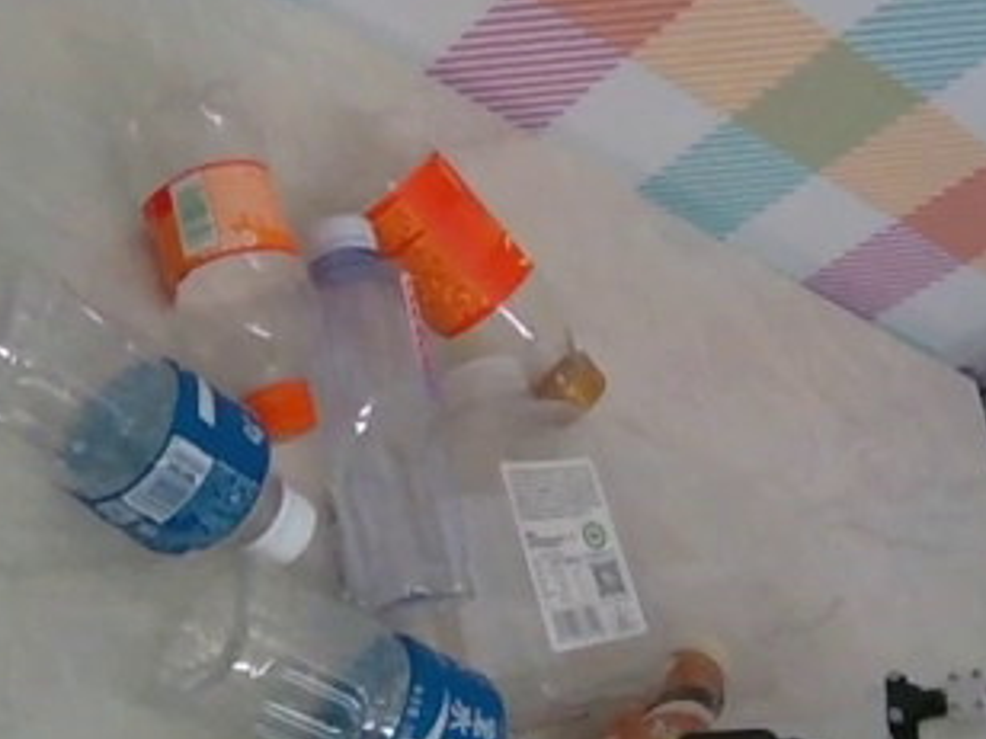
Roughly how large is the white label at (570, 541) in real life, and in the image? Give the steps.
Real size: about 8.1 cm
Edge pixels: (548, 462), (599, 640)
Size in pixels = sqrt((599 - 548)^2 + (640 - 462)^2) = 185 px
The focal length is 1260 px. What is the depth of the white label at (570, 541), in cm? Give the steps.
Depth = focal length * real size / size in pixels = 1260 * 8.1 / 185 = 55.2 cm
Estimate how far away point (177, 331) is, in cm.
53.1
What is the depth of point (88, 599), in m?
0.45
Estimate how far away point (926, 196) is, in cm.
86.9
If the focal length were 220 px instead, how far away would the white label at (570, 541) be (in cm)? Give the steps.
Depth = focal length * real size / size in pixels = 220 * 8.1 / 185 = 9.6 cm
